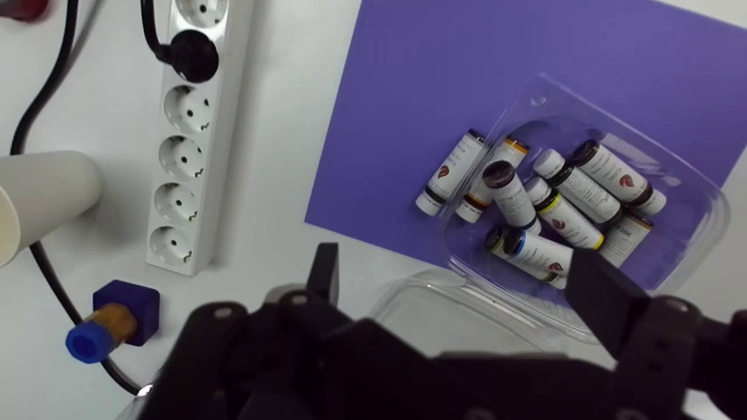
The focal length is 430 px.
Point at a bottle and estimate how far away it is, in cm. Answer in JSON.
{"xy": [592, 200], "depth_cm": 34.7}
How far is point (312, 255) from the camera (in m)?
0.418
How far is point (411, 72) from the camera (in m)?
0.352
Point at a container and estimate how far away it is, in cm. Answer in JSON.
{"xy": [551, 129], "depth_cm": 35.4}
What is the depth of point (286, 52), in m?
0.360
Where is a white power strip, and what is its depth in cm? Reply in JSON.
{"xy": [198, 108], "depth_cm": 35.9}
